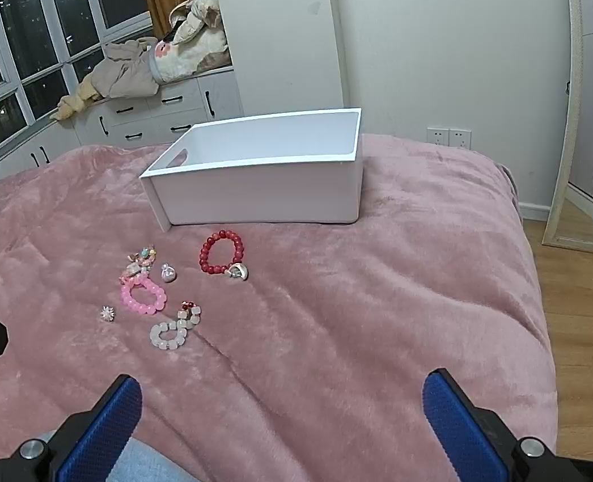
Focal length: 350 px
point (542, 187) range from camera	118.6 centimeters
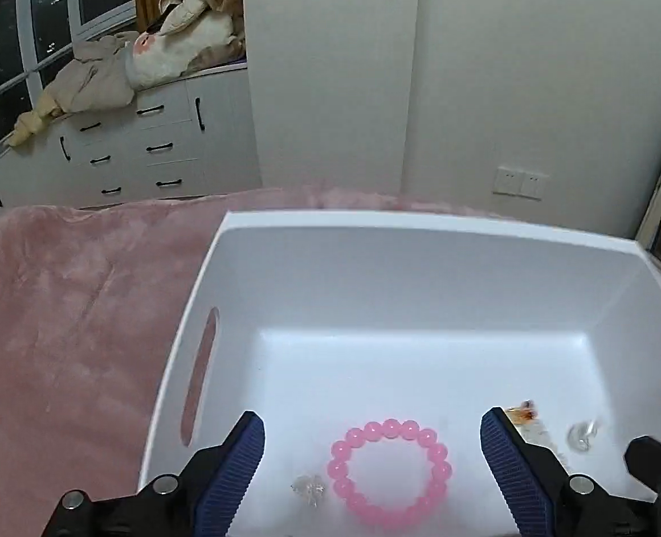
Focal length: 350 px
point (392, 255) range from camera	20.3 centimeters
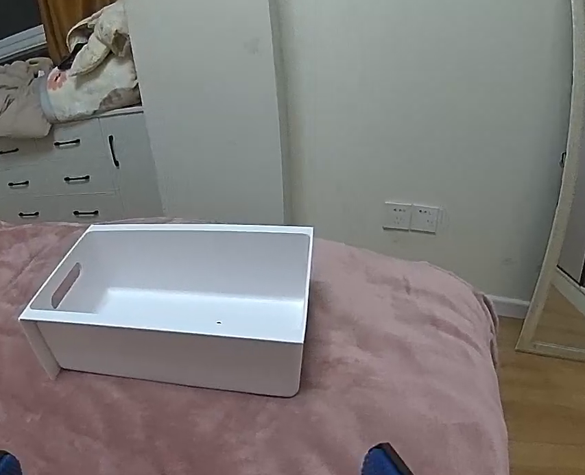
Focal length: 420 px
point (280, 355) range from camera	36.4 centimeters
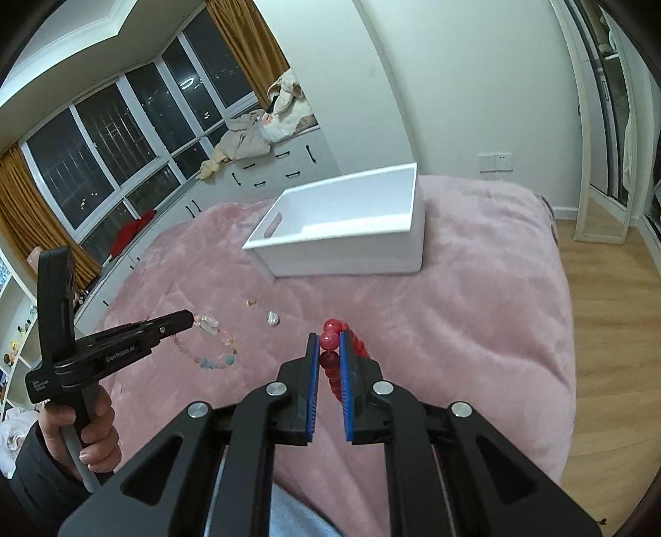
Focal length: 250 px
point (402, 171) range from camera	40.2 centimeters
